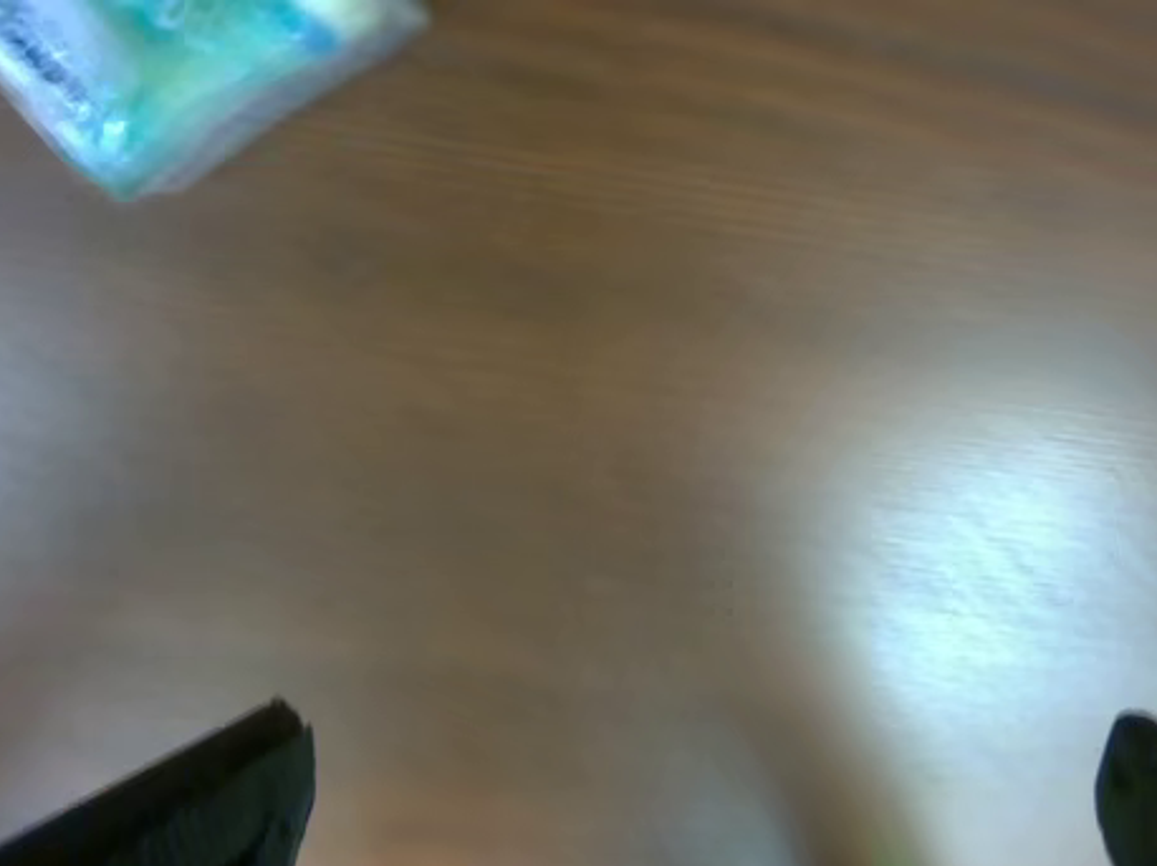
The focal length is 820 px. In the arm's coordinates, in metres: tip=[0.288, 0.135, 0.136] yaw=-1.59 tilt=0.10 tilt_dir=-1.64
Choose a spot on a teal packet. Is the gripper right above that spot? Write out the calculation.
Teal packet: pixel (145, 79)
Spot straight below the gripper: (655, 362)
Error right in the image ≈ -0.098 m
Error up in the image ≈ 0.070 m
Image right, in the arm's axes = (cos(yaw), sin(yaw)) = (cos(-1.59), sin(-1.59)) = (-0.019, -1.000)
Image up, in the arm's axes = (-sin(yaw), cos(yaw)) = (1.000, -0.019)
Move = error right * image right + error up * image up = -0.098 * (-0.019, -1.000) + 0.070 * (1.000, -0.019) = (0.072, 0.097) m
New position = tip + move = (0.288, 0.135) + (0.072, 0.097) = (0.360, 0.232) m
Length of the move = sqrt(0.072^2 + 0.097^2) = 0.121 m
Lined up (within 0.02 m)? 0.121 >= 0.02, so no
